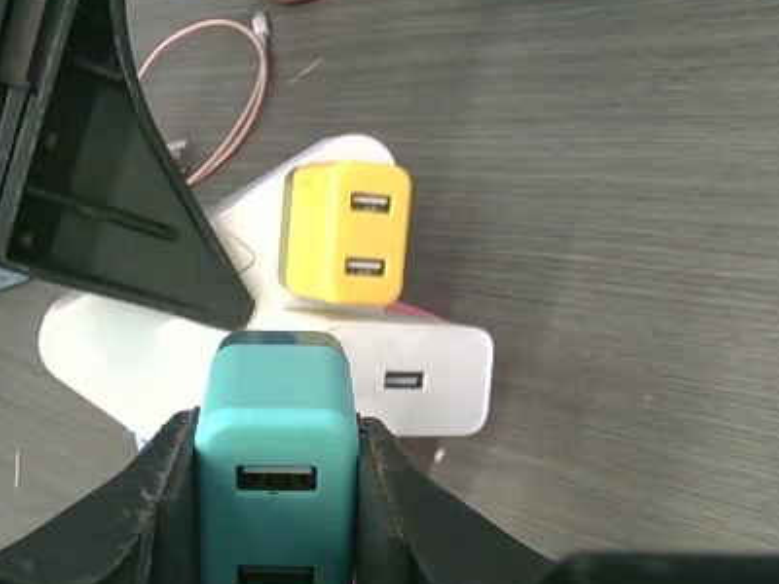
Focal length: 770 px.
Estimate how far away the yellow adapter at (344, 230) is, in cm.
20.9
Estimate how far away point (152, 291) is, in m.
0.238
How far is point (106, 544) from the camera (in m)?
0.084
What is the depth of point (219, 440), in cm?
11.9
